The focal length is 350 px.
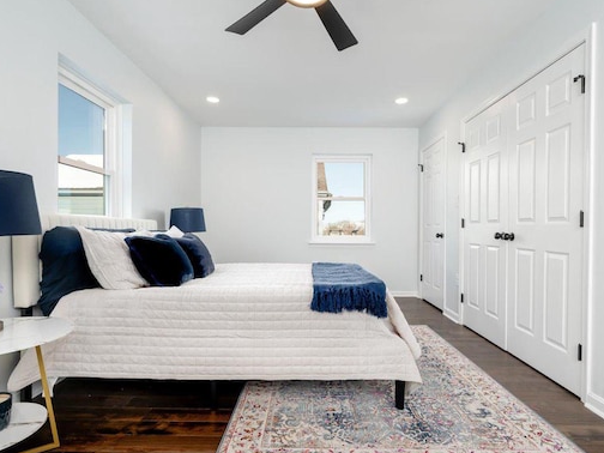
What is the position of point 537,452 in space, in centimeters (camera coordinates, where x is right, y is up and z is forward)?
(104, -100, 151)

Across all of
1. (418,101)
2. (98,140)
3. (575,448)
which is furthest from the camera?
(418,101)

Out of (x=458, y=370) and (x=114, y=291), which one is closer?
(x=114, y=291)

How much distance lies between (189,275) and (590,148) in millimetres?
2471

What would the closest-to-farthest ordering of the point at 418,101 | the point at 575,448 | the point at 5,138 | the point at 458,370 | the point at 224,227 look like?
the point at 575,448 → the point at 5,138 → the point at 458,370 → the point at 418,101 → the point at 224,227

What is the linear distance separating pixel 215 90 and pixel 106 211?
1.68 m

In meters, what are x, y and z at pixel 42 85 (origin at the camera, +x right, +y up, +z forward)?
(-1.56, 0.84, 2.10)

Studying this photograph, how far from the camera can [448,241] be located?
3.92 m

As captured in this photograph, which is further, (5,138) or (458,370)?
(458,370)

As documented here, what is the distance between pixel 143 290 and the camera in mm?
1942

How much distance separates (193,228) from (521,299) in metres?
3.17

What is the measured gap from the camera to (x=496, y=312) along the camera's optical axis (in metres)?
2.88

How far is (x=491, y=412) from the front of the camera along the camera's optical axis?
1.84m

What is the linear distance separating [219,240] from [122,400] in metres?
3.22

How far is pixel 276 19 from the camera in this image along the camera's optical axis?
2424mm

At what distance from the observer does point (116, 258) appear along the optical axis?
205cm

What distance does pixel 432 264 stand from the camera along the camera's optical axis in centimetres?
448

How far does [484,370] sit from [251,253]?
3.46m

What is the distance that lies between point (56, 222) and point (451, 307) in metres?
3.66

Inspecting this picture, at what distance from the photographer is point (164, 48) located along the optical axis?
2840 millimetres

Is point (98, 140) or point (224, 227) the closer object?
point (98, 140)

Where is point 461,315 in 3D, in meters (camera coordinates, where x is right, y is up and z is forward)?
(1.63, -0.91, 3.51)

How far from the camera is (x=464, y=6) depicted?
2.26 m
